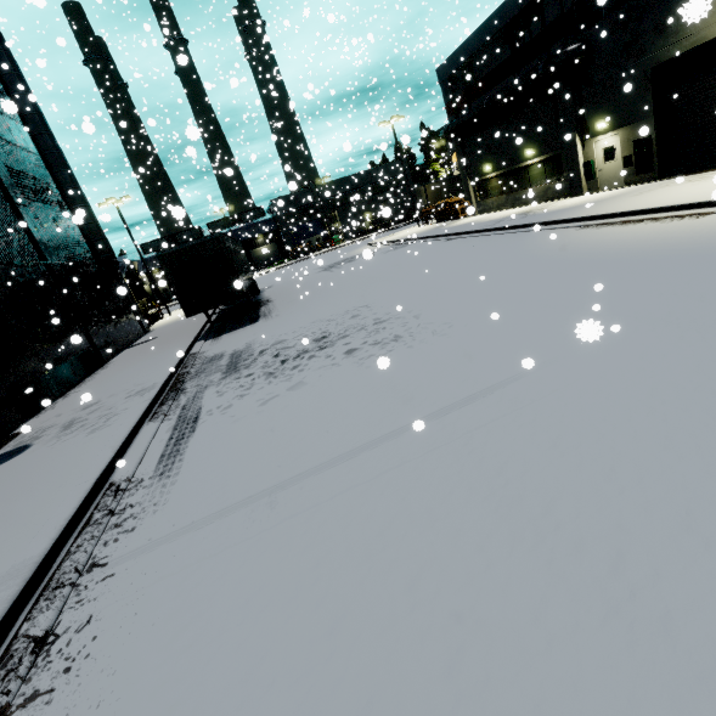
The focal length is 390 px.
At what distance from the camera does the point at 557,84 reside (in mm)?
13164

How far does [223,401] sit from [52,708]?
5.80 metres

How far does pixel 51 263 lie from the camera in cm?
1726

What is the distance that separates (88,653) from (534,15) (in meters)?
28.5

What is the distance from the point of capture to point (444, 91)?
28.8m

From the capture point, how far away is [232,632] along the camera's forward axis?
10.4 feet

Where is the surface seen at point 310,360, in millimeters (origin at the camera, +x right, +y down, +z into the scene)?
(-1132, 48, 9346)

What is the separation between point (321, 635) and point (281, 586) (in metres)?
0.66

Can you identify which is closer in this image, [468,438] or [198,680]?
[198,680]

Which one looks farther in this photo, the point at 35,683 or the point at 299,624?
the point at 35,683

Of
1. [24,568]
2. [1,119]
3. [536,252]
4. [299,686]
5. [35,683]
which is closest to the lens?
[299,686]

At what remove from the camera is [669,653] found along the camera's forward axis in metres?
2.12

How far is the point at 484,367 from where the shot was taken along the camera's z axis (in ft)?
19.7

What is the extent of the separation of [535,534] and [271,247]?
75.2 metres

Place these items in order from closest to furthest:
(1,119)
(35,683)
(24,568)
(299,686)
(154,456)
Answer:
(299,686) < (35,683) < (24,568) < (154,456) < (1,119)

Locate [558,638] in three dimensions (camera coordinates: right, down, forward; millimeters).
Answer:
(1213, 1695, 2366)

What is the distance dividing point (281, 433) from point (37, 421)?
985cm

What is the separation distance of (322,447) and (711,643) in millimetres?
4050

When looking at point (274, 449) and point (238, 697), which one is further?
point (274, 449)

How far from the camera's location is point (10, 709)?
10.5 ft

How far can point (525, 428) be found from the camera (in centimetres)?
430

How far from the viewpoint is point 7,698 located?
3.24 metres

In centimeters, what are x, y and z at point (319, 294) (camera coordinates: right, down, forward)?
(-191, -313, 1910)
